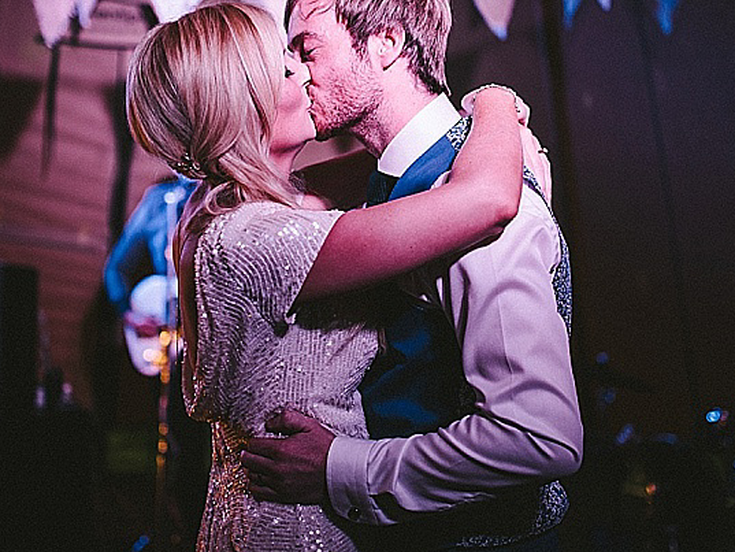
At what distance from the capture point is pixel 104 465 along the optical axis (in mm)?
5834

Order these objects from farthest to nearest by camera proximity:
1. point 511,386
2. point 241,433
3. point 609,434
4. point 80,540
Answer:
1. point 609,434
2. point 80,540
3. point 241,433
4. point 511,386

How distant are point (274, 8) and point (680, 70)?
255cm

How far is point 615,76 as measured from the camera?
18.1 ft

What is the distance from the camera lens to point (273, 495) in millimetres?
1275

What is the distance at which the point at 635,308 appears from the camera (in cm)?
548

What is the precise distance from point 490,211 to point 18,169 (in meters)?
4.99

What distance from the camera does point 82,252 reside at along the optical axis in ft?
18.4

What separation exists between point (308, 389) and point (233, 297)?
0.17 m

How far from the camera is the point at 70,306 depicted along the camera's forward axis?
5606 mm

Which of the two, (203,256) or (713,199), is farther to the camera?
(713,199)

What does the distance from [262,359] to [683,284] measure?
461cm

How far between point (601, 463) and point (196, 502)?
2129 mm

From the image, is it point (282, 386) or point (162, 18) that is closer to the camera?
point (282, 386)

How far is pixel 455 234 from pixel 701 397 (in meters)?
4.69

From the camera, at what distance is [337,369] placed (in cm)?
130

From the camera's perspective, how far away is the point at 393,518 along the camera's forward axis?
1.18 metres

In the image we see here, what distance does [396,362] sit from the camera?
1.32m

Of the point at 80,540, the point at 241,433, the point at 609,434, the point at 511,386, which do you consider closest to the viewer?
the point at 511,386

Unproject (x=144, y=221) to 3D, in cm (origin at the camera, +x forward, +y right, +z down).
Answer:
(523, -135, -33)

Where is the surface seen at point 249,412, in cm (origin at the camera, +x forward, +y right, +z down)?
(132, -18, 20)

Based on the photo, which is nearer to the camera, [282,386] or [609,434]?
[282,386]

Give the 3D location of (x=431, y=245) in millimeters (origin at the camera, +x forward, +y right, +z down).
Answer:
(1133, 83, -40)
